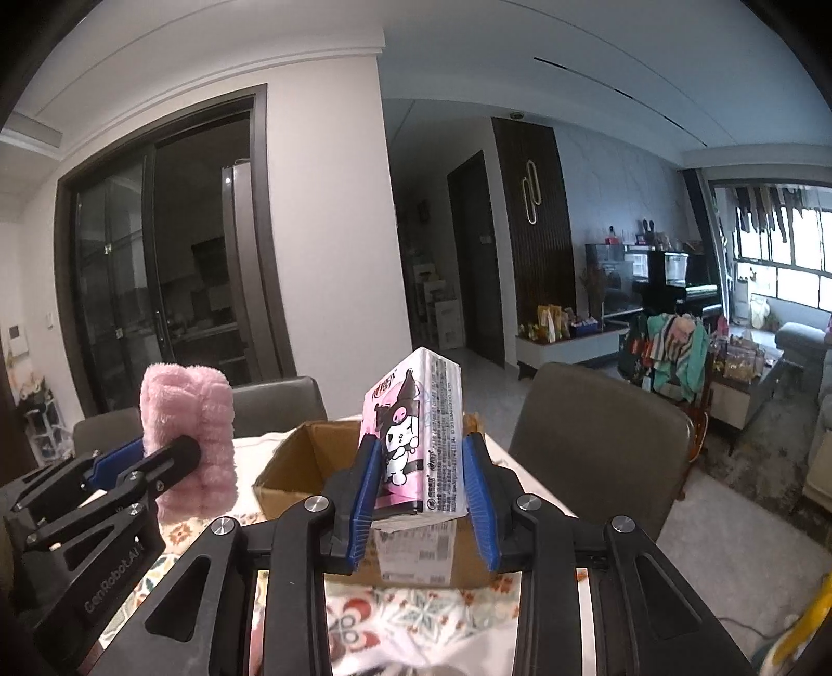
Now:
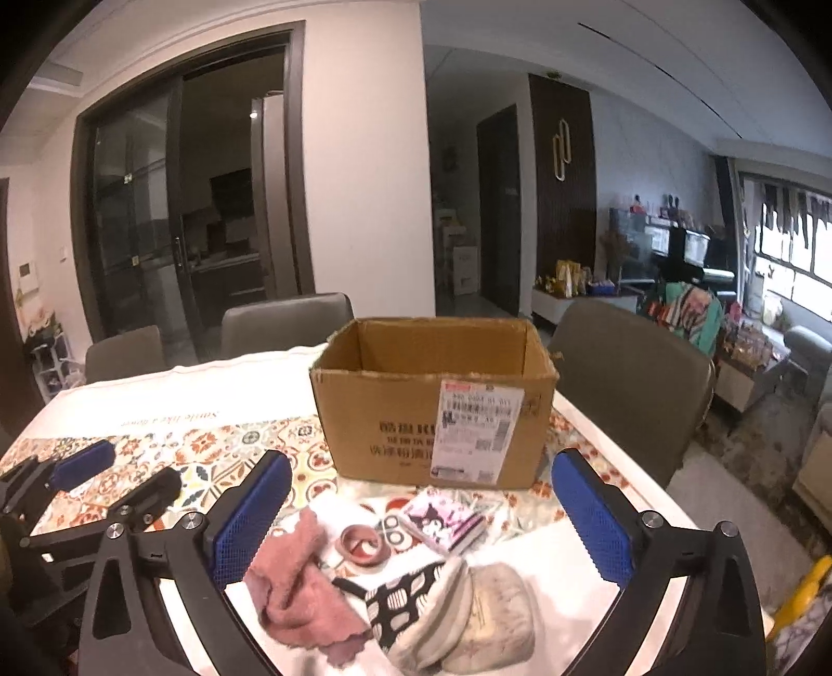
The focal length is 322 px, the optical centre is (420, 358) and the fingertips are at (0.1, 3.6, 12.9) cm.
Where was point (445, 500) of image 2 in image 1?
[400, 602]
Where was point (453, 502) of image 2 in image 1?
[408, 603]
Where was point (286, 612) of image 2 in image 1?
out of view
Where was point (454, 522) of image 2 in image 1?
[406, 624]
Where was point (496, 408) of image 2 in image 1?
[432, 526]
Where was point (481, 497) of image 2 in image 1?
[436, 597]
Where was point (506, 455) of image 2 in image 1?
[452, 563]
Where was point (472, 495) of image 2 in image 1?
[428, 594]
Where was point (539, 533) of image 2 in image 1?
[494, 631]
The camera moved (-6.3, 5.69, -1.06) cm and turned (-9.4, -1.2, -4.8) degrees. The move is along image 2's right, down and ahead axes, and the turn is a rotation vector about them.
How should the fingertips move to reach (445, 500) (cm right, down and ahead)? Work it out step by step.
Match in image 1: (400, 602)
Lens distortion: too large to triangulate
Depth by eye ≈ 29.6 cm
Right of the camera ≈ 2.5 cm
Down from the camera ≈ 14.1 cm
From the fingertips = (right, down, depth) - fingertips = (2.5, 14.1, 29.6) - (0.1, 3.6, 12.9) = (2.4, 10.5, 16.7) cm
If I closed now, would that point be between the fingertips? no
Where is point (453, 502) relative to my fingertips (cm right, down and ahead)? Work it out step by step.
Match in image 1: (408, 603)
Lens distortion: too large to triangulate
Depth by eye ≈ 29.3 cm
Right of the camera ≈ 3.3 cm
Down from the camera ≈ 14.1 cm
From the fingertips = (right, down, depth) - fingertips = (3.3, 14.1, 29.3) - (0.1, 3.6, 12.9) = (3.2, 10.5, 16.4) cm
If I closed now, would that point be between the fingertips? no
